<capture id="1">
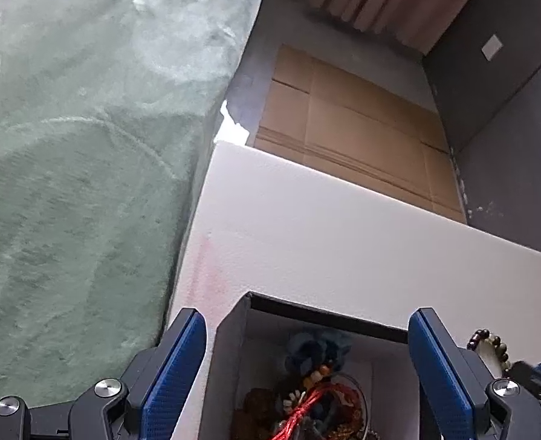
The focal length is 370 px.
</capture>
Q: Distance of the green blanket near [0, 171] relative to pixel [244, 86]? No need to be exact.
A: 36 inches
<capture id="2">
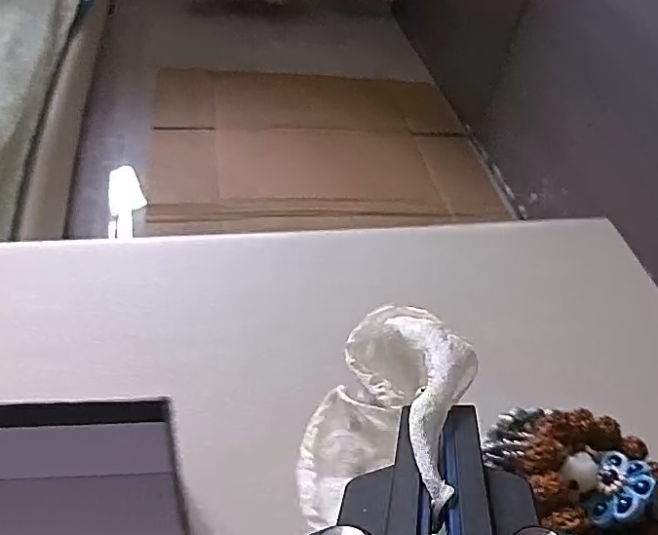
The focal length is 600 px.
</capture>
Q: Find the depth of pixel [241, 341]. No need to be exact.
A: 11 inches
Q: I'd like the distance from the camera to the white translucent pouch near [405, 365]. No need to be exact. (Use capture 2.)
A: 5 inches
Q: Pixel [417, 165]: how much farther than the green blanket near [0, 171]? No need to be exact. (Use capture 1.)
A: 36 inches
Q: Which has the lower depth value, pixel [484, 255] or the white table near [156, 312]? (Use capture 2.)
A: the white table near [156, 312]
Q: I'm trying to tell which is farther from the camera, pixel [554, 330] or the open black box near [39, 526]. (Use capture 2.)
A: pixel [554, 330]
